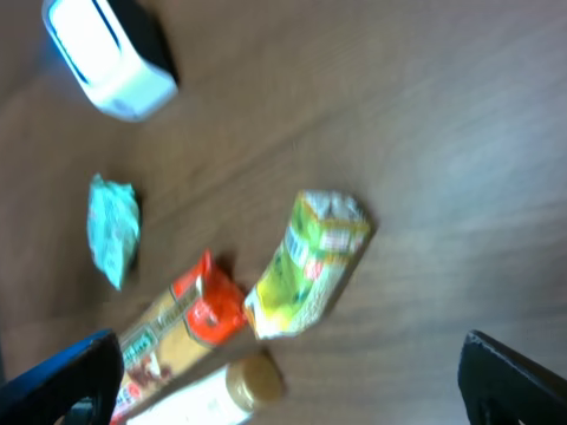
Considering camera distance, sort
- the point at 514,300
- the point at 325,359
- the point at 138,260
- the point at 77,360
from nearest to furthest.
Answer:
the point at 77,360 < the point at 514,300 < the point at 325,359 < the point at 138,260

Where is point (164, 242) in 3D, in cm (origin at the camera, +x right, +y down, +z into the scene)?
(-13.9, 3.5, 45.0)

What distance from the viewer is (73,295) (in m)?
0.56

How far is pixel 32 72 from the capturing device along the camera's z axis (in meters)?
0.60

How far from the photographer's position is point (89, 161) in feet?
1.73

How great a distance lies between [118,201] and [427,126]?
1.138 ft

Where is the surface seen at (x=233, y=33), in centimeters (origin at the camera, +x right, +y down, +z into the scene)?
(-5.1, -18.1, 38.7)

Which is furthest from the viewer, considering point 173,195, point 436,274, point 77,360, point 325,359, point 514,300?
point 173,195

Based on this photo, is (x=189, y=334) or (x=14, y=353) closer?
(x=189, y=334)

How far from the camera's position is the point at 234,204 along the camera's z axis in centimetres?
39.3

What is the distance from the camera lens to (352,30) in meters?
0.32

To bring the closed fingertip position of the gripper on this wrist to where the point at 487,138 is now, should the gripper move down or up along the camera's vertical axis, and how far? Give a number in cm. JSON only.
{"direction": "up", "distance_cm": 8.7}

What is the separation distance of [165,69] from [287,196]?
0.20 m

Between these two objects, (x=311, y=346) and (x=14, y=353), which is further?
(x=14, y=353)

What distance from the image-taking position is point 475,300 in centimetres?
27.6

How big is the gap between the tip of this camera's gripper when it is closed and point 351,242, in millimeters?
210

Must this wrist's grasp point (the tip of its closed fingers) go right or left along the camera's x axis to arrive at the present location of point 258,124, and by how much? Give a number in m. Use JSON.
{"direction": "left", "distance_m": 0.026}

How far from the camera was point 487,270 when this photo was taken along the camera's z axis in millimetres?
272

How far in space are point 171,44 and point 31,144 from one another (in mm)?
337

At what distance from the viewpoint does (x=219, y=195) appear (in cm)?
40.3

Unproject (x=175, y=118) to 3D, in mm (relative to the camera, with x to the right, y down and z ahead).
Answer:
(-122, -106, 434)

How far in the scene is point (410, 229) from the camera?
11.78 inches

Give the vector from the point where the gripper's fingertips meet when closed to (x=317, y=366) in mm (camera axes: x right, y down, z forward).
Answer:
(30, 106, 252)

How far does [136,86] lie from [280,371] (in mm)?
329

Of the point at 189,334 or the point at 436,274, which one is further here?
the point at 189,334

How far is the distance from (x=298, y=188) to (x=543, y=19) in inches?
8.55

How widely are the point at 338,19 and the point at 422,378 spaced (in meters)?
0.30
